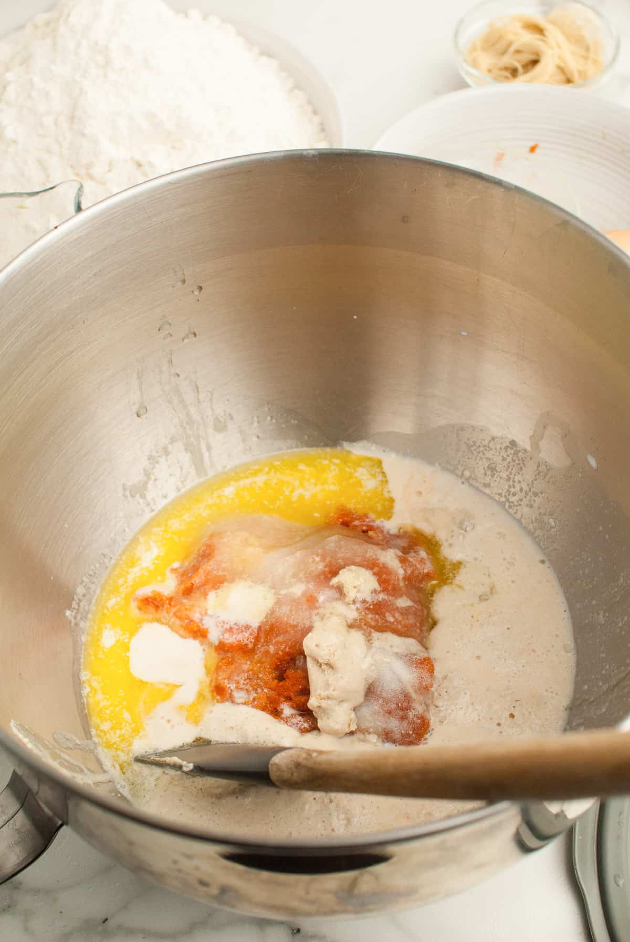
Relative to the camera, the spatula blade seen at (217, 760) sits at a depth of 35.8 cm.
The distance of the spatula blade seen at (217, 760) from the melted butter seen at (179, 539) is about 11.2 cm.
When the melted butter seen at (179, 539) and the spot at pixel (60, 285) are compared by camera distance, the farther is the melted butter seen at (179, 539).
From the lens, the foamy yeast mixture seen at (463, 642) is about 41.5 cm away.
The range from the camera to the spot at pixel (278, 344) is 45.3 cm.
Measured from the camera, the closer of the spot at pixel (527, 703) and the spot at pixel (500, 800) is the spot at pixel (500, 800).
